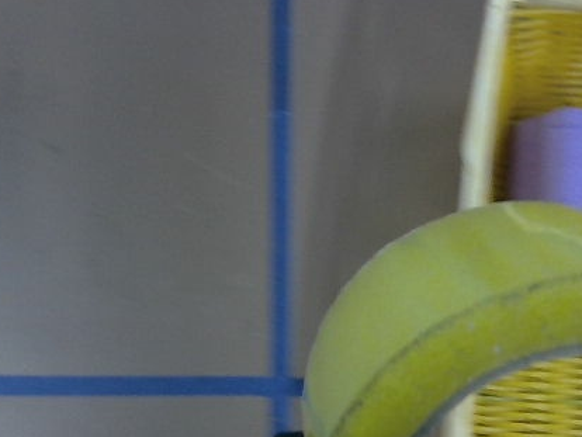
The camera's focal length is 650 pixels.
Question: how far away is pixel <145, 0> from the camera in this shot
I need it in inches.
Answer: 12.3 in

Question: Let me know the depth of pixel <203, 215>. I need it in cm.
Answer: 32.1 cm

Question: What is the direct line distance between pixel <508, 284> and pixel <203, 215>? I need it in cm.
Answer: 22.0 cm

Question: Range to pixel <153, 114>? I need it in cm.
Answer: 31.6 cm

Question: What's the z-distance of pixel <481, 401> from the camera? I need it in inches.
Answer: 13.4 in

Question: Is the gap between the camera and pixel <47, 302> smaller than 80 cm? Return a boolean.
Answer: true

